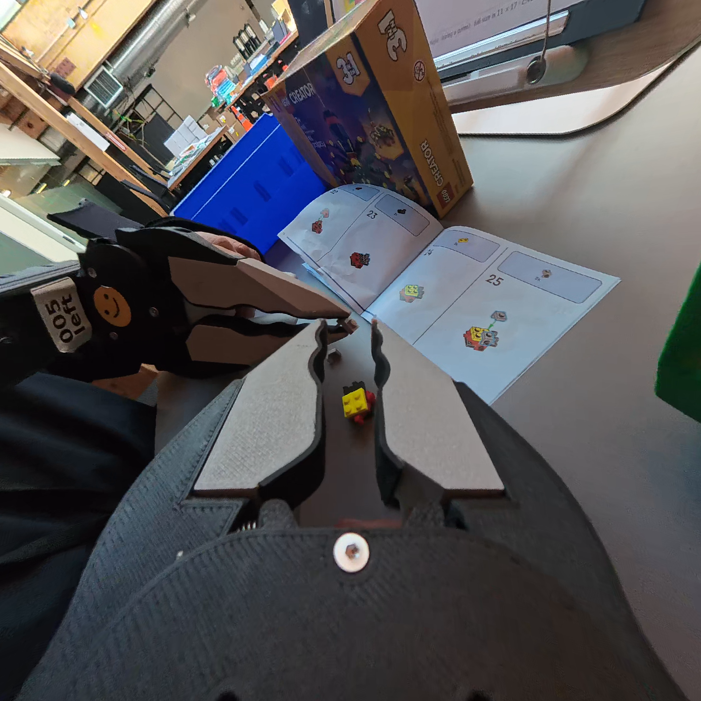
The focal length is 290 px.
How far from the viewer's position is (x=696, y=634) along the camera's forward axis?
90mm

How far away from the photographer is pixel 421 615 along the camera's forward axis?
0.043 m

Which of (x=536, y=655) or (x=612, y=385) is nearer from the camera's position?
(x=536, y=655)

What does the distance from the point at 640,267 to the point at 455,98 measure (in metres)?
0.170

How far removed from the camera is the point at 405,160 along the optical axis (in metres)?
0.228

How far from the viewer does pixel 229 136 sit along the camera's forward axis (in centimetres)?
278.4

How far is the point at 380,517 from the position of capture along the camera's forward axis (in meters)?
0.160

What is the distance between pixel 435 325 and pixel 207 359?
150mm

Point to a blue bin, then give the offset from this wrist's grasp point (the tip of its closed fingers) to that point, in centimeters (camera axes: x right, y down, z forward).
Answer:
(250,182), offset (-13.0, -20.6, 23.2)

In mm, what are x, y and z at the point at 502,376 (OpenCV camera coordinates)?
(84, 15, 162)

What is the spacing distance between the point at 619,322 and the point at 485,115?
278 millimetres

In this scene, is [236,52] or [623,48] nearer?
[623,48]

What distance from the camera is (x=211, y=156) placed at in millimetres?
2737

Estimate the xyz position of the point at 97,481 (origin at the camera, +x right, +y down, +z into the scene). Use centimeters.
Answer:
(-23.3, 12.0, 27.0)

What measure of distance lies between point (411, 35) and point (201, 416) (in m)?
0.251

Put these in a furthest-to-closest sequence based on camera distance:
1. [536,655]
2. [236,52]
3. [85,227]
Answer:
[236,52] → [85,227] → [536,655]

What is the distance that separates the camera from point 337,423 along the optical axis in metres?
0.211

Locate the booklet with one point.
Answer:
(455, 288)

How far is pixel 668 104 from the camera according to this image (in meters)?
0.192
